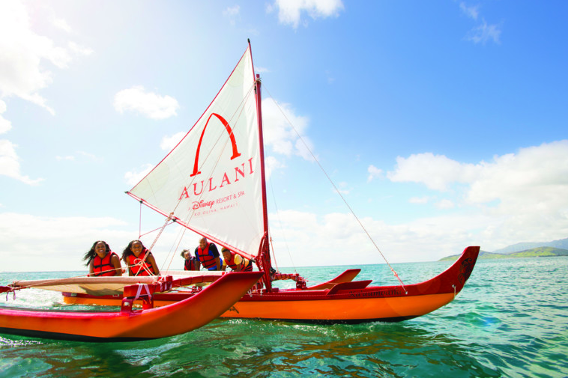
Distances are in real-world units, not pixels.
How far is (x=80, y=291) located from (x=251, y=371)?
705cm

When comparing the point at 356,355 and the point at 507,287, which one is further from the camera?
the point at 507,287

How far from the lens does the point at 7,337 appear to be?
7375 mm

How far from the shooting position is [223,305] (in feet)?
16.8

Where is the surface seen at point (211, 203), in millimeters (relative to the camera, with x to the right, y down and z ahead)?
(-2472, 524, 9753)

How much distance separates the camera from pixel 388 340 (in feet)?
21.1

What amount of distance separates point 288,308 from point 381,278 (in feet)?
91.5

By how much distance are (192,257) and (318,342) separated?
8.38 m

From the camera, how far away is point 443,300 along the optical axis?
7073 mm

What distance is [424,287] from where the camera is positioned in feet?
23.3

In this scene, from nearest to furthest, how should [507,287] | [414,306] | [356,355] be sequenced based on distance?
[356,355] → [414,306] → [507,287]

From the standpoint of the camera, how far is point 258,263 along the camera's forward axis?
26.9ft

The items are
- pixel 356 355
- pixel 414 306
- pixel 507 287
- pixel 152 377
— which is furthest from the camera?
pixel 507 287

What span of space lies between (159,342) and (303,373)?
12.5 ft

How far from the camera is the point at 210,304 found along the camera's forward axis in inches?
198

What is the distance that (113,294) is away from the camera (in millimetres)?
8601

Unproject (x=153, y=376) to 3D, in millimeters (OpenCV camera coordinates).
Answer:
(-2111, 3029, 4578)

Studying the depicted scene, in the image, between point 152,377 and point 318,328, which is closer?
point 152,377

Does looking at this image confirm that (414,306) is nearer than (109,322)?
No

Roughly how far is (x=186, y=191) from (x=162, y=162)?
76.3 inches

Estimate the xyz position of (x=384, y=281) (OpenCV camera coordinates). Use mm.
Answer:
(9209, 8521, 25981)

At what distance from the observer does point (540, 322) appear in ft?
25.1

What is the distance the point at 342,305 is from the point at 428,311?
2.21 meters
